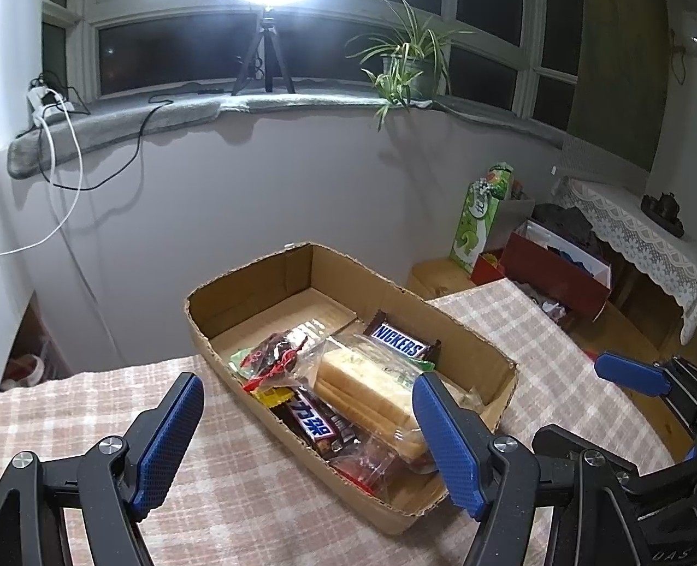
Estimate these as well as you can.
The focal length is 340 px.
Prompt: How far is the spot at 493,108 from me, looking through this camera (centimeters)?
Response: Roughly 164.0 cm.

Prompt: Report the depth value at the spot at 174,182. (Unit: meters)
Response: Roughly 0.533 m from the viewpoint.

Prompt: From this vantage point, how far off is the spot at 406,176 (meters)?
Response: Around 0.755 m.

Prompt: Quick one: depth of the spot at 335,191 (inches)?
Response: About 27.4 in from the camera.

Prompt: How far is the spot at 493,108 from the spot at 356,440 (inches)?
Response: I get 79.2 in.

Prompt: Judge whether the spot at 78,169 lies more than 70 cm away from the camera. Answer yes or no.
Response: no

